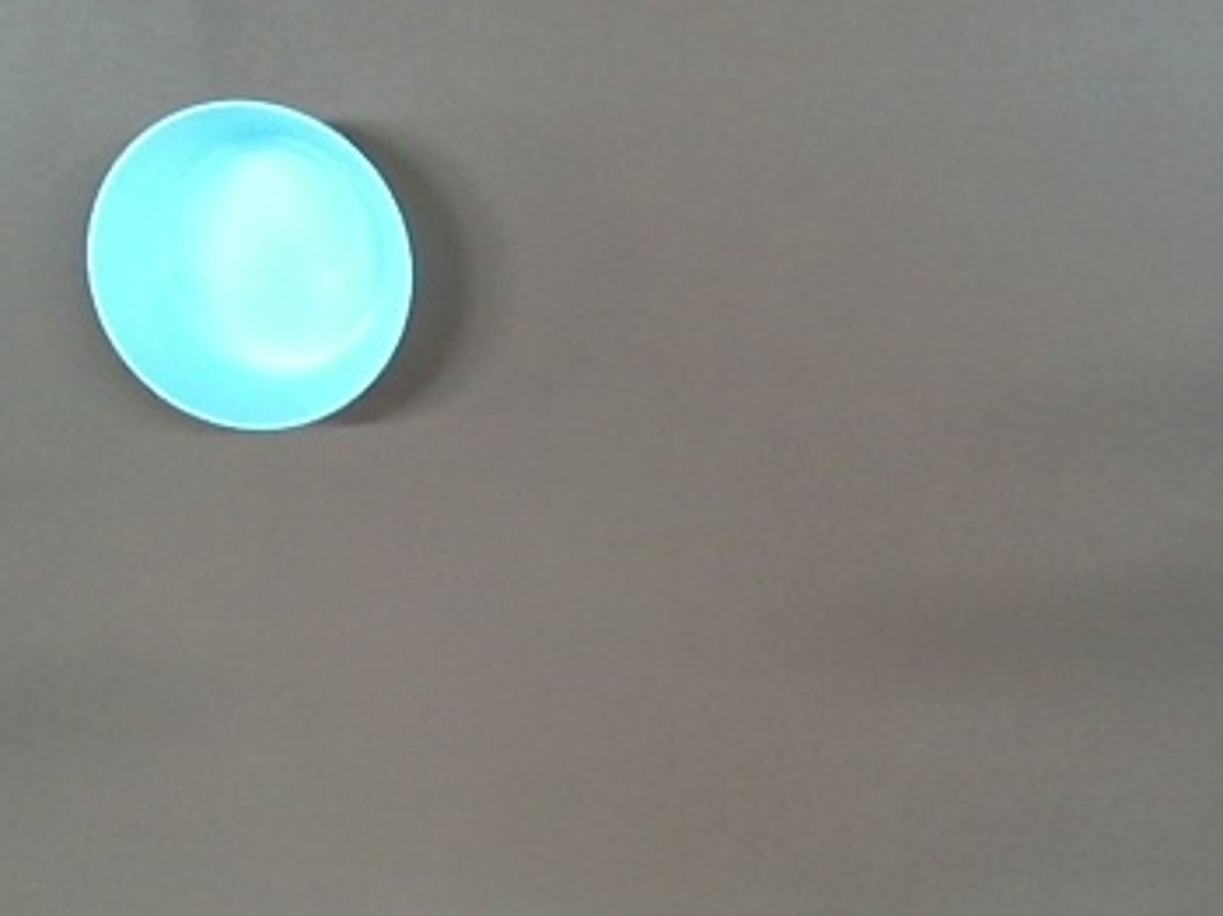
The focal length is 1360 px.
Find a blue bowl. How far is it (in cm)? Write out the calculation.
Position in the image: (249, 267)
Edges: (251, 103), (251, 431)
Size in the image = 431 - 103 = 328 px
Physical size: about 12.4 cm
Depth = focal length * physical size / size in the image = 1360 * 12.4 / 328 = 51.4 cm
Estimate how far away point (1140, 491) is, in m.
0.561
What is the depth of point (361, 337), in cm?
53.9
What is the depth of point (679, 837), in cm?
61.1
